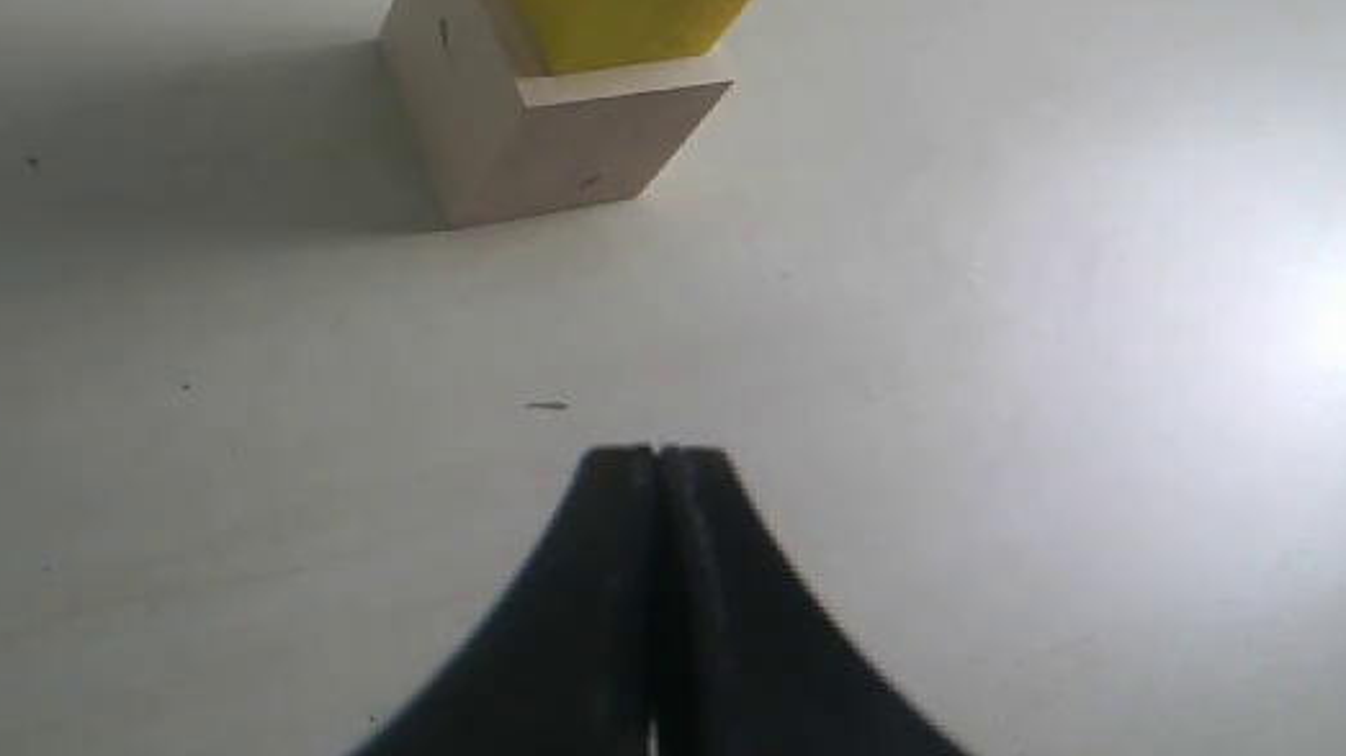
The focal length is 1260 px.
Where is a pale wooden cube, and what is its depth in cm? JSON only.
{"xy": [518, 140], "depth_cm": 38.8}
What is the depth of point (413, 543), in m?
0.373
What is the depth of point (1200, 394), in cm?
54.4
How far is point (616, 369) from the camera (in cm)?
43.1
